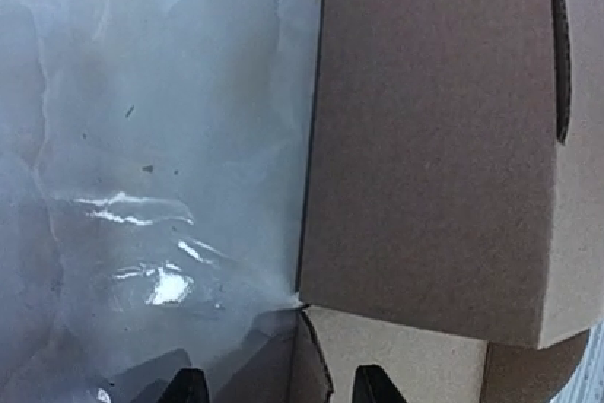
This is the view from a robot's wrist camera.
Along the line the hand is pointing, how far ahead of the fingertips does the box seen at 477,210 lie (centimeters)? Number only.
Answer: 1.2
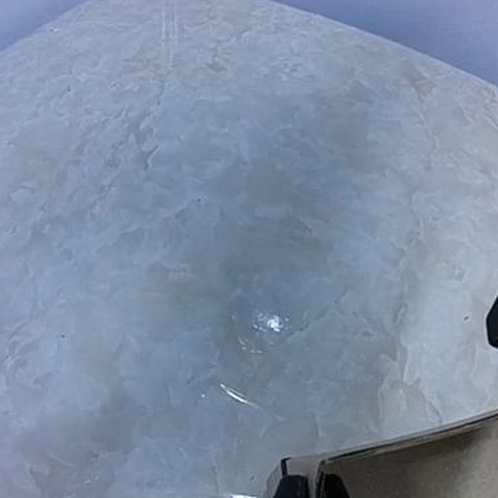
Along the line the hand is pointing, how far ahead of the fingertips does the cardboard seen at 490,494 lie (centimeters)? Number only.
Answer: 1.9
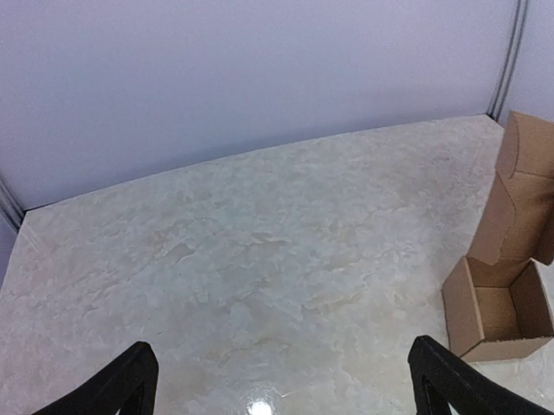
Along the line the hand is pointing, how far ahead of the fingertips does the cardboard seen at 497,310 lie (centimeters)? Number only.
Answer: 14.7
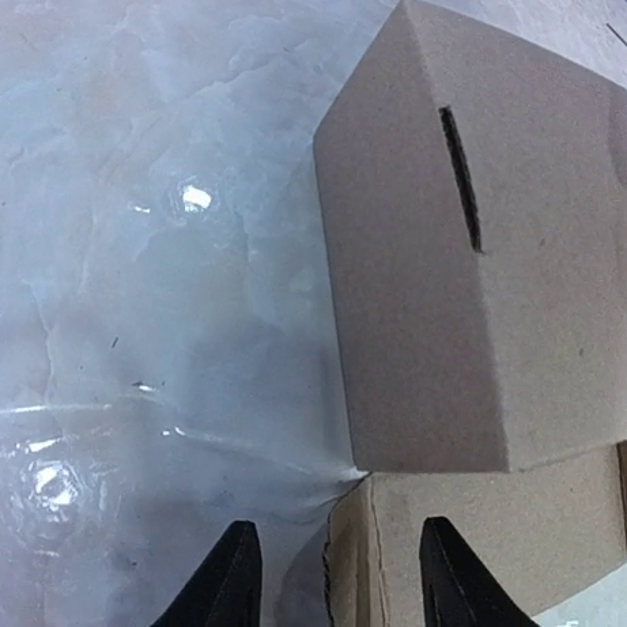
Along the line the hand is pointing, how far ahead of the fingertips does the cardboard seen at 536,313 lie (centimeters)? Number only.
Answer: 0.6
